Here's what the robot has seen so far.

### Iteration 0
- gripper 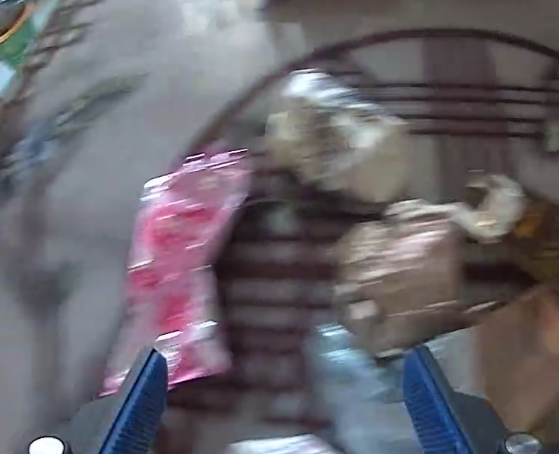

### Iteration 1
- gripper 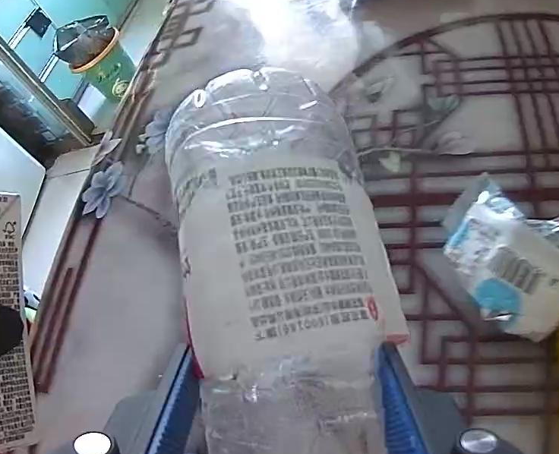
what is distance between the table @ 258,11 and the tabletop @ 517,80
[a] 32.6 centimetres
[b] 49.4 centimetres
[a] 32.6 centimetres
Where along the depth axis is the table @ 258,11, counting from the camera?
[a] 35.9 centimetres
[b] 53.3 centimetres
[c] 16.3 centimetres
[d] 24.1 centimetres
[b] 53.3 centimetres
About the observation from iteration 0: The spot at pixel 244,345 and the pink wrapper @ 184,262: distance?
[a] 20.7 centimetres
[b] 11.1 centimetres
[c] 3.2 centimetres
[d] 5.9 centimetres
[d] 5.9 centimetres
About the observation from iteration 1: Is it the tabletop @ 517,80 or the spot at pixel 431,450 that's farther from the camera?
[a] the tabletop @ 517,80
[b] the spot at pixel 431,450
[a] the tabletop @ 517,80
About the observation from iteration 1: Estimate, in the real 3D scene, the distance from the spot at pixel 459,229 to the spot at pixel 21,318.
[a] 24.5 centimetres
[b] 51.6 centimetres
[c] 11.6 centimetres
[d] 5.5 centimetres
[a] 24.5 centimetres
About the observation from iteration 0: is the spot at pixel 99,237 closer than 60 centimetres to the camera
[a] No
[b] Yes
[b] Yes
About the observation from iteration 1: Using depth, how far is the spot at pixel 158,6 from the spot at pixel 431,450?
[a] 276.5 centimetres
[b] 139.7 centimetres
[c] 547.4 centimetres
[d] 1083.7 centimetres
[a] 276.5 centimetres
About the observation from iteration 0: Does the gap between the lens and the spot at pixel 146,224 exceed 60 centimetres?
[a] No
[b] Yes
[a] No
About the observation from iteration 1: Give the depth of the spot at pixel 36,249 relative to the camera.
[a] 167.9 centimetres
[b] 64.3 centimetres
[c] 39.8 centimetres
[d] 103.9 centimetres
[a] 167.9 centimetres
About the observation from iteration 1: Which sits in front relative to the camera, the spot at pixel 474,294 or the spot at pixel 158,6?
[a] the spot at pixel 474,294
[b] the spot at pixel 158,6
[a] the spot at pixel 474,294
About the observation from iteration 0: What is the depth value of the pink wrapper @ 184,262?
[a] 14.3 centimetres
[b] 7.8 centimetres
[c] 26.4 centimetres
[c] 26.4 centimetres
